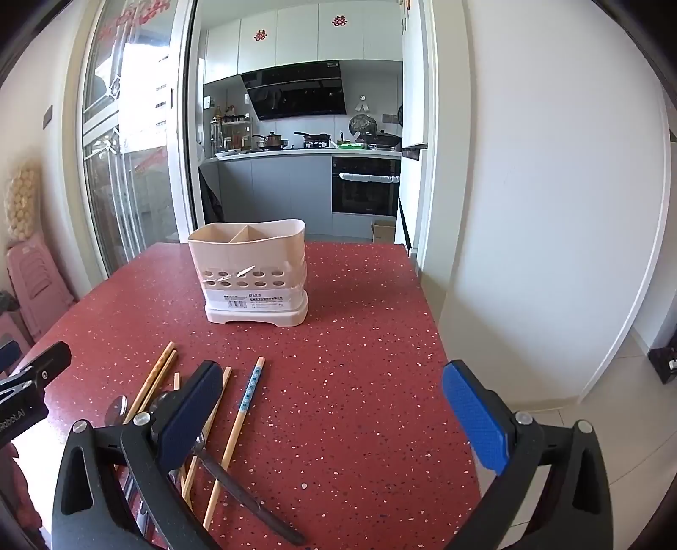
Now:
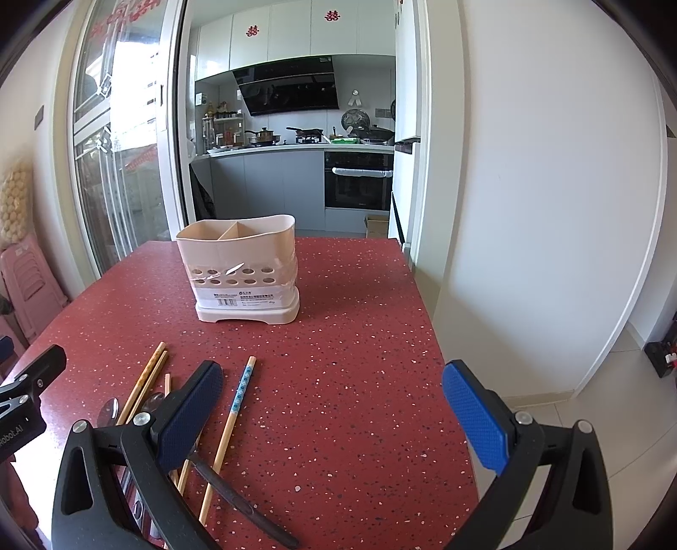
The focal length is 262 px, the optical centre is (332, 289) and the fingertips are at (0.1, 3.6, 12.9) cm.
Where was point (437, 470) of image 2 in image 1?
[440, 470]
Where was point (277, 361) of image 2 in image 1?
[285, 362]
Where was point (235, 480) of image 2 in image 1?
[243, 477]
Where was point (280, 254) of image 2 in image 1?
[290, 258]
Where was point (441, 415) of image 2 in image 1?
[446, 416]
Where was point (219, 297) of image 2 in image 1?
[229, 299]
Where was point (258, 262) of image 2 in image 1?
[268, 265]
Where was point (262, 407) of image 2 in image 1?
[270, 407]
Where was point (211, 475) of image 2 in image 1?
[219, 472]
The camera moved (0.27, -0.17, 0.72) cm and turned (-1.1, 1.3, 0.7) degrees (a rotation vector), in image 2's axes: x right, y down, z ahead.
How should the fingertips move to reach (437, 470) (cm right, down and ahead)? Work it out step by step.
In image 1: (440, 470)
Lens distortion: noticeable, but triangulation still works here
Without the rotation = (440, 470) rotated by (1.1, -1.3, -0.7) degrees = (434, 460)
Shift in y = 460 - 470 = -10 px
Pixels from centre = 460 - 289 = 171 px
Depth = (focal length · move down - pixels from centre · move ahead) / shift = (262 · (-0.17) - 171 · 0.72) / (-10) = (-44.54 - 123.12) / (-10) = -167.66 / (-10) = 16.8 cm
Right of the camera ≈ 8.9 cm
Down from the camera ≈ 15.3 cm
From the fingertips = (right, down, depth) - fingertips = (8.9, 15.3, 16.8) - (0.1, 3.6, 12.9) = (8.8, 11.7, 3.9) cm
Between the fingers? no
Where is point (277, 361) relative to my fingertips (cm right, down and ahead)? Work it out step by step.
In image 1: (285, 362)
Lens distortion: small
Without the rotation = (285, 362) rotated by (1.1, -1.3, -0.7) degrees = (280, 358)
Shift in x = 280 - 277 = 3 px, too small to triangulate
Depth ≈ 27.5 cm
Right of the camera ≈ -6.0 cm
Down from the camera ≈ 8.0 cm
From the fingertips = (right, down, depth) - fingertips = (-6.0, 8.0, 27.5) - (0.1, 3.6, 12.9) = (-6.1, 4.4, 14.6) cm
Between the fingers? no
